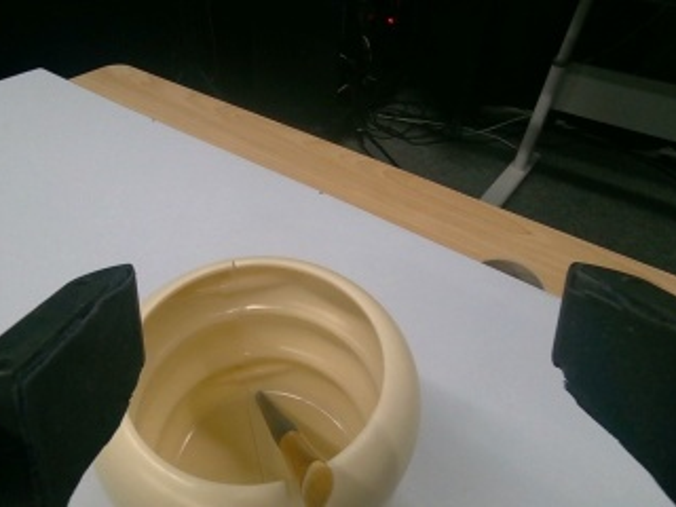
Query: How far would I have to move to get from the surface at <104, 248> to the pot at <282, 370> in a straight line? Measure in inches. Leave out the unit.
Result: 6.8
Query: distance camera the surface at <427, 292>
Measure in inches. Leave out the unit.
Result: 11.8
